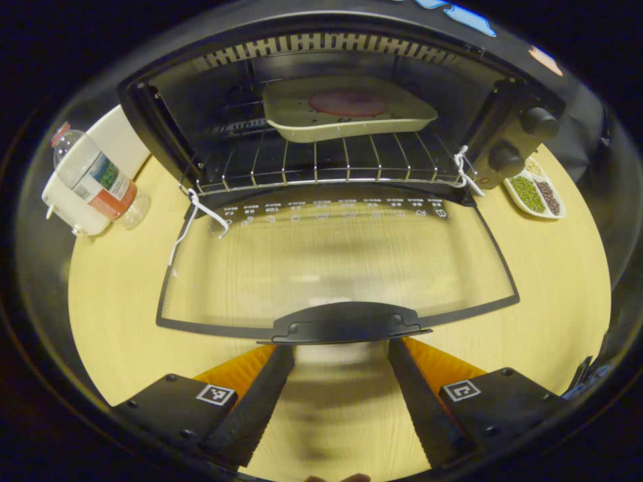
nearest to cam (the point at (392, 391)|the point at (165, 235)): The point at (392, 391).
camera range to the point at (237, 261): 19.6 cm.
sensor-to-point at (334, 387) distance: 14.2 cm.
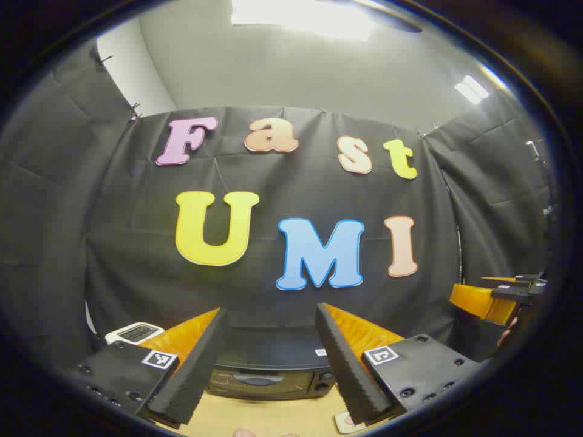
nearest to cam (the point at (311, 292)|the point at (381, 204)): The point at (311, 292).
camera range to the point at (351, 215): 82.8 cm.
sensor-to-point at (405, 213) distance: 85.4 cm.
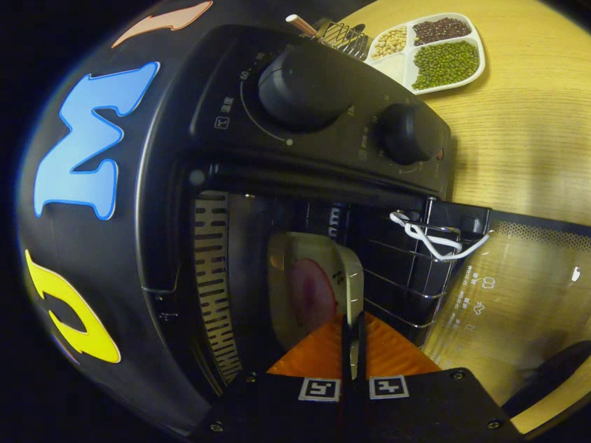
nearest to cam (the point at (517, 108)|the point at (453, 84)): The point at (517, 108).
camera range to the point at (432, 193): 12.3 cm.
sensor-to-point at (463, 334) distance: 12.3 cm.
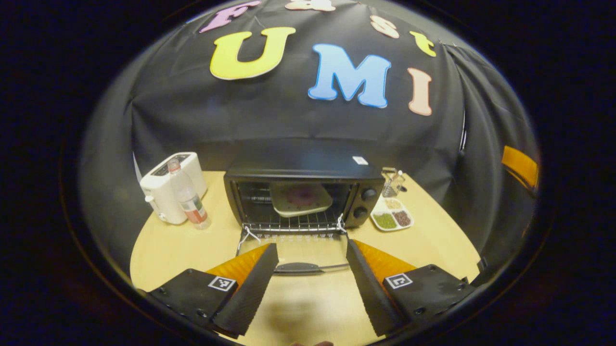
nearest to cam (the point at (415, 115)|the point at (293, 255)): The point at (293, 255).
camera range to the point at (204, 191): 48.0 cm.
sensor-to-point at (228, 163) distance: 63.5 cm.
